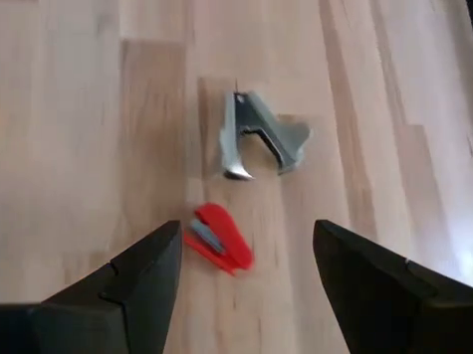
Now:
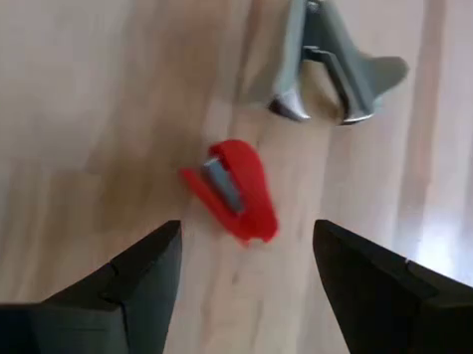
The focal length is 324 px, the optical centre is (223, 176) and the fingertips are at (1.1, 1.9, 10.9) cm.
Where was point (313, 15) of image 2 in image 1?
[242, 104]
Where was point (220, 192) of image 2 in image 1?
[206, 241]
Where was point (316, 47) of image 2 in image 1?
[247, 125]
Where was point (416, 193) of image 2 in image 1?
[363, 203]
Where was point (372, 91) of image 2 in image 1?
[293, 146]
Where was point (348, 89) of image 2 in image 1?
[277, 149]
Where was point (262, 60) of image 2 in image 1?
[215, 143]
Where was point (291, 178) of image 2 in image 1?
[258, 220]
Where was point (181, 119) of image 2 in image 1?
[170, 197]
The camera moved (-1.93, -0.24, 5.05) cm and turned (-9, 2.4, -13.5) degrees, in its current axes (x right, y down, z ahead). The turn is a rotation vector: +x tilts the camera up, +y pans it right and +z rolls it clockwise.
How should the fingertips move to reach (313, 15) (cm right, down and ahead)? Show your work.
In image 1: (242, 104)
Lens distortion: small
Without the rotation = (242, 104) rotated by (9, -2.4, 13.5) degrees = (252, 54)
Shift in x = 252 - 313 = -61 px
Pixels from centre = 252 - 223 = 29 px
Depth = (focal length * move right - pixels from centre * move ahead) / shift = (324 * (-1.93) - 29 * 5.05) / (-61) = (-625.32 - 146.45) / (-61) = -771.77 / (-61) = 12.7 cm
Right of the camera = (x - centre x) * depth / focal length = (313 - 223) * 12.7 / 324 = 3.5 cm
Down from the camera = (y - centre y) * depth / focal length = (15 - 176) * 12.7 / 324 = -6.3 cm
Offset = (right, down, depth) - fingertips = (3.5, -6.3, 12.7) - (1.1, 1.9, 10.9) = (2.4, -8.2, 1.8) cm
Would closing now pinch that exact spot? no
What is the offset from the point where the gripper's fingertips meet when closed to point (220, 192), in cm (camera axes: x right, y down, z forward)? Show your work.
In image 1: (206, 241)
Lens distortion: small
Without the rotation = (206, 241) rotated by (9, -2.4, 13.5) degrees = (184, 183)
Shift in x = 184 - 220 = -36 px
Pixels from centre = 184 - 223 = -39 px
Depth = (focal length * move right - pixels from centre * move ahead) / shift = (324 * (-1.93) - (-39) * 5.05) / (-36) = (-625.32 - (-196.95)) / (-36) = -428.37 / (-36) = 11.9 cm
Right of the camera = (x - centre x) * depth / focal length = (220 - 223) * 11.9 / 324 = -0.1 cm
Down from the camera = (y - centre y) * depth / focal length = (192 - 176) * 11.9 / 324 = 0.6 cm
Offset = (right, down, depth) - fingertips = (-0.1, 0.6, 11.9) - (1.1, 1.9, 10.9) = (-1.2, -1.3, 1.0) cm
Would closing now pinch that exact spot? maybe
